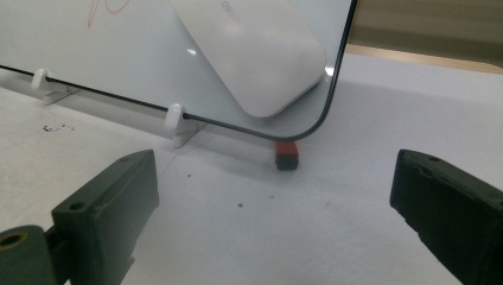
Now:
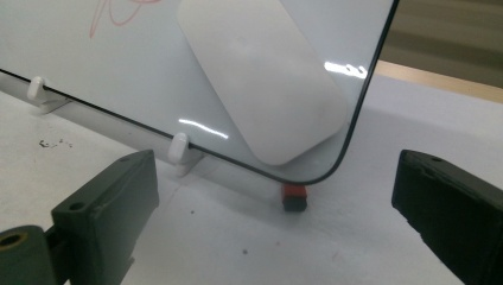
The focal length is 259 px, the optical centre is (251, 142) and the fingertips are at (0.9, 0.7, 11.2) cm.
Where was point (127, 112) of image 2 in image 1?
[124, 91]
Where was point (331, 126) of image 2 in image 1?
[313, 75]
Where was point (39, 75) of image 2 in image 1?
[42, 67]
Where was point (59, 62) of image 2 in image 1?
[60, 53]
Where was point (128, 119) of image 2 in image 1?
[125, 98]
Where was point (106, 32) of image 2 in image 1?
[103, 21]
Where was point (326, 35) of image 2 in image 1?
out of view
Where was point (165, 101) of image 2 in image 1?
[159, 77]
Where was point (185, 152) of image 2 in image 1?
[180, 122]
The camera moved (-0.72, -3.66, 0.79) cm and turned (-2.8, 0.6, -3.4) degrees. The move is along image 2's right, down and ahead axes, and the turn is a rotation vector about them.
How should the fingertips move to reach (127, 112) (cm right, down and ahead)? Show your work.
Match in image 1: (124, 91)
Lens distortion: small
Corrected for the turn = (124, 91) rotated by (2.8, -0.6, 3.4) degrees = (123, 70)
Parallax in y = 70 - 112 = -42 px
Pixels from centre = 70 - 142 = -72 px
Depth = (focal length · move down - pixels from centre · move ahead) / parallax = (259 · (-3.66) - (-72) · 0.79) / (-42) = (-947.94 - (-56.88)) / (-42) = -891.06 / (-42) = 21.2 cm
Right of the camera = (x - centre x) · depth / focal length = (127 - 251) · 21.2 / 259 = -10.1 cm
Down from the camera = (y - centre y) · depth / focal length = (112 - 142) · 21.2 / 259 = -2.5 cm
From the fingertips = (right, down, depth) - fingertips = (-10.1, -2.5, 21.2) - (0.9, 0.7, 11.2) = (-11.0, -3.2, 10.0) cm
Between the fingers? no
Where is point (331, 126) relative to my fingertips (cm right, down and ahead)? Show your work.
Match in image 1: (313, 75)
Lens distortion: small
Corrected for the turn = (313, 75) rotated by (2.8, -0.6, 3.4) degrees = (315, 65)
Parallax in y = 65 - 126 = -61 px
Pixels from centre = 65 - 142 = -77 px
Depth = (focal length · move down - pixels from centre · move ahead) / parallax = (259 · (-3.66) - (-77) · 0.79) / (-61) = (-947.94 - (-60.83)) / (-61) = -887.11 / (-61) = 14.5 cm
Right of the camera = (x - centre x) · depth / focal length = (331 - 251) · 14.5 / 259 = 4.5 cm
Down from the camera = (y - centre y) · depth / focal length = (126 - 142) · 14.5 / 259 = -0.9 cm
From the fingertips = (right, down, depth) - fingertips = (4.5, -0.9, 14.5) - (0.9, 0.7, 11.2) = (3.6, -1.6, 3.3) cm
Between the fingers? no
